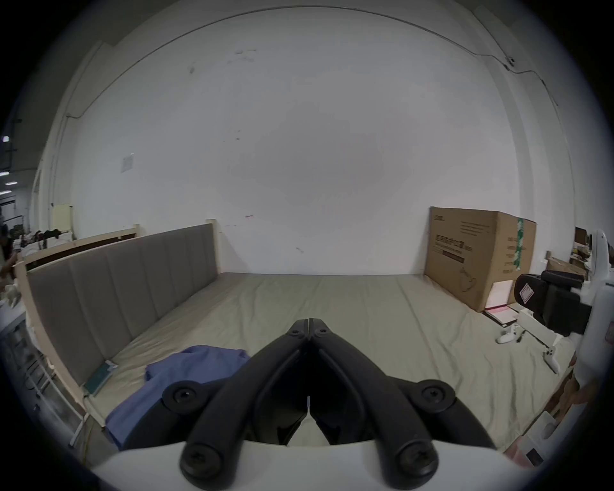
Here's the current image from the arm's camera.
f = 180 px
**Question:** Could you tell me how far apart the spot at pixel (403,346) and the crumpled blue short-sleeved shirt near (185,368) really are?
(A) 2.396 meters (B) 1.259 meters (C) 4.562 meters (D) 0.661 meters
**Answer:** D

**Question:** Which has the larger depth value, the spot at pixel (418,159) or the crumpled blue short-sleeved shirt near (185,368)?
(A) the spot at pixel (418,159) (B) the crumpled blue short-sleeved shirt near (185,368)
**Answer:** A

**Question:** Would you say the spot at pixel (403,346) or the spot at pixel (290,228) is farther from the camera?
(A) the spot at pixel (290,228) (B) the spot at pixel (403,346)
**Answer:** A

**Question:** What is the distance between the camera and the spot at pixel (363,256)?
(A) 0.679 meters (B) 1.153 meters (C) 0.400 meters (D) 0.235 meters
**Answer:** B

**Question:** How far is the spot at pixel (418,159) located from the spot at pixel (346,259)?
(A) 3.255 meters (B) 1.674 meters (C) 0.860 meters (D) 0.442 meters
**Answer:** C

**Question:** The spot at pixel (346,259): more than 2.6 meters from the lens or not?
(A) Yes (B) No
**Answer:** B

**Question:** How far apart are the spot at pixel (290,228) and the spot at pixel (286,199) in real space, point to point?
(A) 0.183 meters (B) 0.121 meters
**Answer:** A

